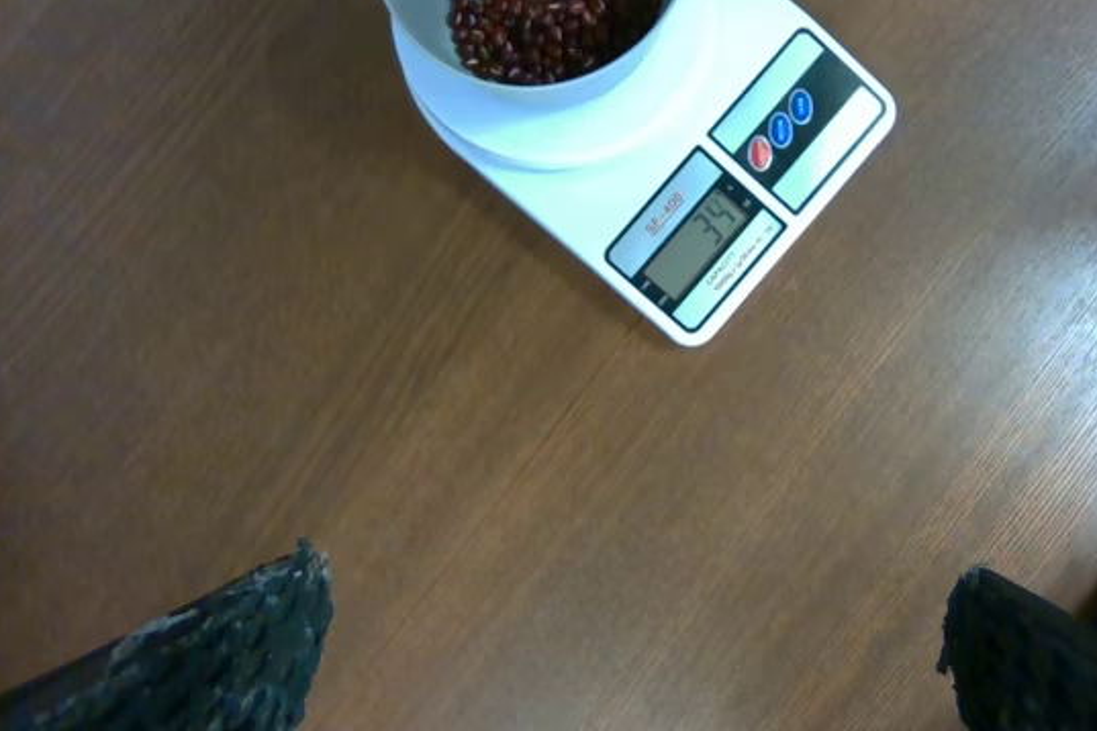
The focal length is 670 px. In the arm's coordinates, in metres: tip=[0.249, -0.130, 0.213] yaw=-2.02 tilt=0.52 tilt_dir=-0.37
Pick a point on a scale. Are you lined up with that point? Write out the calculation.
Scale: at (677, 172)
Spot straight below the gripper: (668, 463)
Offset right in the picture ≈ 0.003 m
Offset up in the picture ≈ 0.134 m
Picture right, in the arm's axes = (cos(yaw), sin(yaw)) = (cos(-2.02), sin(-2.02)) = (-0.434, -0.901)
Picture up, in the arm's axes = (-sin(yaw), cos(yaw)) = (0.901, -0.434)
Move = offset right · picture right + offset up · picture up = 0.003 · (-0.434, -0.901) + 0.134 · (0.901, -0.434) = (0.119, -0.061) m
Target = tip + move = (0.249, -0.130) + (0.119, -0.061) = (0.368, -0.191) m
Length of the move = √(0.119² + (-0.061)²) = 0.134 m
Lined up (within 0.02 m)? 0.134 ≥ 0.02, so no
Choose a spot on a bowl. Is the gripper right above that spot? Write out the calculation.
Bowl: at (536, 94)
Spot straight below the gripper: (668, 463)
Offset right in the picture ≈ -0.049 m
Offset up in the picture ≈ 0.144 m
Picture right, in the arm's axes = (cos(yaw), sin(yaw)) = (cos(-2.02), sin(-2.02)) = (-0.434, -0.901)
Picture up, in the arm's axes = (-sin(yaw), cos(yaw)) = (0.901, -0.434)
Move = offset right · picture right + offset up · picture up = -0.049 · (-0.434, -0.901) + 0.144 · (0.901, -0.434) = (0.151, -0.018) m
Target = tip + move = (0.249, -0.130) + (0.151, -0.018) = (0.400, -0.148) m
Length of the move = √(0.151² + (-0.018)²) = 0.152 m
Lined up (within 0.02 m)? 0.152 ≥ 0.02, so no
